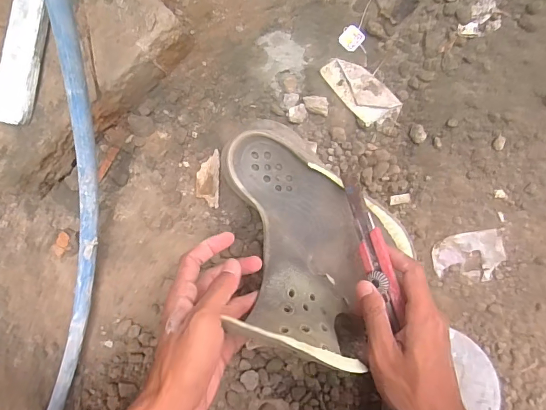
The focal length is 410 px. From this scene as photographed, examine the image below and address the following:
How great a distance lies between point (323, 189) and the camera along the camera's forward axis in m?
0.44

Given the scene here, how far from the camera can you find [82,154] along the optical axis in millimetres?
377

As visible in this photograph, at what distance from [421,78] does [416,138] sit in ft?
0.23

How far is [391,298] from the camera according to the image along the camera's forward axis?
0.39 m

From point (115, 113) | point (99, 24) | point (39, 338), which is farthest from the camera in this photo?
point (39, 338)

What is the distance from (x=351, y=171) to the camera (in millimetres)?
484

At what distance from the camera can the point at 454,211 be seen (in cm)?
47.5

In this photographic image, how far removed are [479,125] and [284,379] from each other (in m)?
0.38

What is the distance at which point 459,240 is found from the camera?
47.4 cm

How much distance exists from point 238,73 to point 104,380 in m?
0.42

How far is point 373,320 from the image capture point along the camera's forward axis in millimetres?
369

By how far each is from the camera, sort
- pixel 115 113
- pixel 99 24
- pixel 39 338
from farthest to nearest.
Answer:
pixel 39 338 → pixel 115 113 → pixel 99 24

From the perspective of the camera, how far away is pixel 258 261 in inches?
16.50

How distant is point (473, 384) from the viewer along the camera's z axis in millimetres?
434

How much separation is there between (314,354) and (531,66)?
0.40m

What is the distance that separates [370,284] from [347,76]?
0.24 metres

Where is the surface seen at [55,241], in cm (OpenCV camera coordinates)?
(-25.2, 4.2, 47.7)

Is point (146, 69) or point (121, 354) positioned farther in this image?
point (121, 354)

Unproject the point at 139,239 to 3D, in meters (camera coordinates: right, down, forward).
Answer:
(-0.158, 0.041, 0.488)

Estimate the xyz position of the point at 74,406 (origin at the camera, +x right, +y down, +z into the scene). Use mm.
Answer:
(-255, 259, 529)

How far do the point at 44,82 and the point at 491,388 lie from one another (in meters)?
0.56

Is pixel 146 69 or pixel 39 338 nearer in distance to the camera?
pixel 146 69

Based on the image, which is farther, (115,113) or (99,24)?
(115,113)
